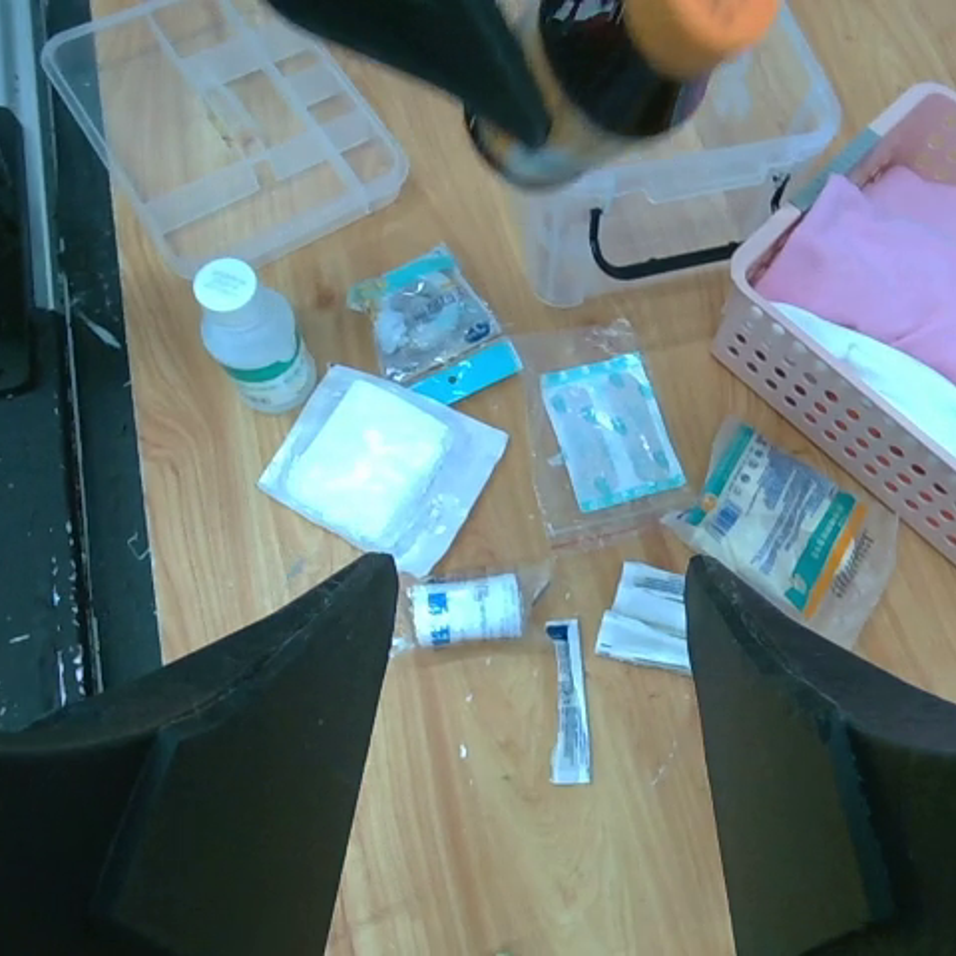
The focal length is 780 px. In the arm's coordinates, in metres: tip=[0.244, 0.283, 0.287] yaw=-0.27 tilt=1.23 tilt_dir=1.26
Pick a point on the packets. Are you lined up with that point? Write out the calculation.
Packets: at (606, 431)
Spot straight below the gripper: (492, 695)
Offset right in the picture ≈ 0.060 m
Offset up in the picture ≈ 0.150 m
Picture right, in the arm's axes = (cos(yaw), sin(yaw)) = (cos(-0.27), sin(-0.27)) = (0.964, -0.267)
Picture up, in the arm's axes = (-sin(yaw), cos(yaw)) = (0.267, 0.964)
Move = offset right × picture right + offset up × picture up = 0.060 × (0.964, -0.267) + 0.150 × (0.267, 0.964) = (0.098, 0.129) m
Goal = tip + move = (0.244, 0.283) + (0.098, 0.129) = (0.342, 0.412) m
Length of the move = √(0.098² + 0.129²) = 0.162 m
Lined up (within 0.02 m)? 0.162 ≥ 0.02, so no
